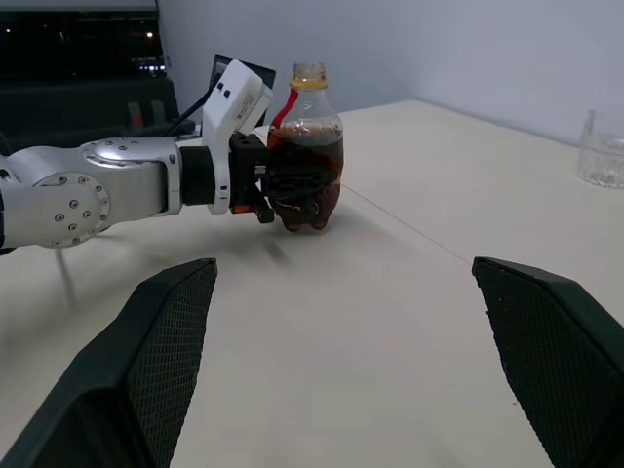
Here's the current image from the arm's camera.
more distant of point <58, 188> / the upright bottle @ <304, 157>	The upright bottle @ <304, 157>.
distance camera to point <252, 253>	358mm.
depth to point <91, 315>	289mm.
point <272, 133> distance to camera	333mm.
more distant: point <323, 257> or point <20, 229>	Point <323, 257>.
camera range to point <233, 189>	328mm.
